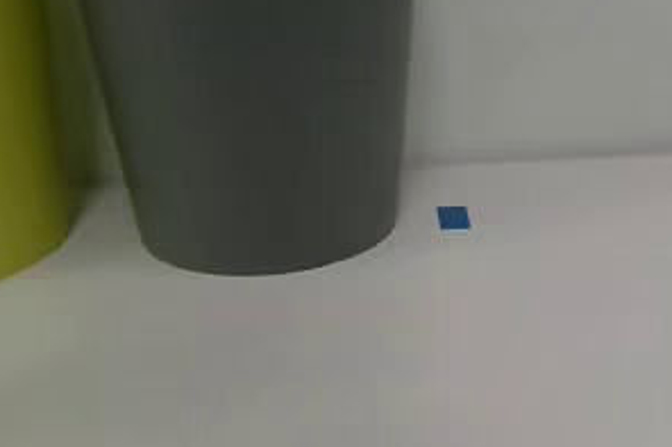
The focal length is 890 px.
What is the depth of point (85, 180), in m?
0.63
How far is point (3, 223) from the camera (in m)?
0.49
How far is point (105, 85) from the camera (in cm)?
47.4
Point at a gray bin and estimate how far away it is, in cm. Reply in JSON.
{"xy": [250, 19], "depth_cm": 42.2}
